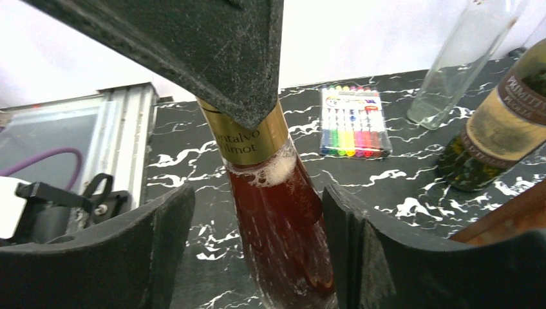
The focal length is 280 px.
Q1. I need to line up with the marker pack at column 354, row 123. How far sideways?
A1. right by 0.138 meters

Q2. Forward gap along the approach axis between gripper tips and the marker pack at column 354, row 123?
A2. about 0.239 meters

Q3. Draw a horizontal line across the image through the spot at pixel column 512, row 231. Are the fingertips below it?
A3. no

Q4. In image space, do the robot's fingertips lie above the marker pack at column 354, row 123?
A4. no

